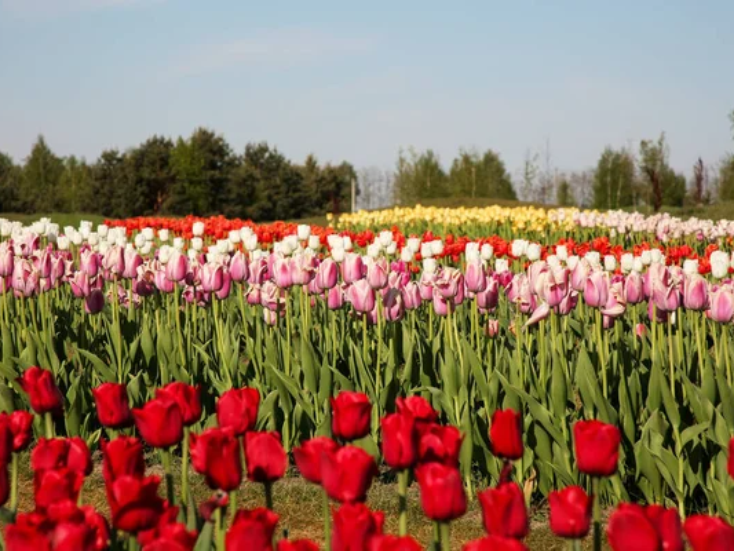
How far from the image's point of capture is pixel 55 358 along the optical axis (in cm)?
553

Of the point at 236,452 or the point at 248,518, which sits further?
the point at 236,452

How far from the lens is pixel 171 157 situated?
1614 inches

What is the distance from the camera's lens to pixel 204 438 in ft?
6.94

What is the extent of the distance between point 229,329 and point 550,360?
1976 mm

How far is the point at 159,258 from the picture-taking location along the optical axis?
6.35 metres

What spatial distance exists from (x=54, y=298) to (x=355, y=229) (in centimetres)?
1205

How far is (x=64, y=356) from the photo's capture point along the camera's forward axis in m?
6.05

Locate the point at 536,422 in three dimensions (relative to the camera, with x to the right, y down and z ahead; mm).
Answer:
(821, 711, 4506)

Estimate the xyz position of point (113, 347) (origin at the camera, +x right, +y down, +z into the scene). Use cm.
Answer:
(-160, 46, 586)

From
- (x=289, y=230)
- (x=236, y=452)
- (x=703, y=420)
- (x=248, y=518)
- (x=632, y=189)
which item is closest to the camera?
(x=248, y=518)

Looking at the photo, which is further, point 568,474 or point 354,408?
point 568,474

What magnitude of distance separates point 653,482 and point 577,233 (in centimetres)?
1254

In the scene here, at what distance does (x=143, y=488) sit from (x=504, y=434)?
95 centimetres

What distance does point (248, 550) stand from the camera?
66.7 inches

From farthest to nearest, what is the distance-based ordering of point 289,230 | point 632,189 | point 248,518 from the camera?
point 632,189 → point 289,230 → point 248,518

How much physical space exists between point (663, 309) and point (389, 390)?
4.76 ft

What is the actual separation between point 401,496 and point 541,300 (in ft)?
10.2

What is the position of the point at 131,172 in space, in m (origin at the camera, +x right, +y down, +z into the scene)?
(-10.32, -4.50, 40.62)

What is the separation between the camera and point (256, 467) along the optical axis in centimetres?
219

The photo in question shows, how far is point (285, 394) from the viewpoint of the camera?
5.01 meters

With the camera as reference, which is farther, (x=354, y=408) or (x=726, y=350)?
(x=726, y=350)

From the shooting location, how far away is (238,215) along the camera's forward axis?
1650 inches
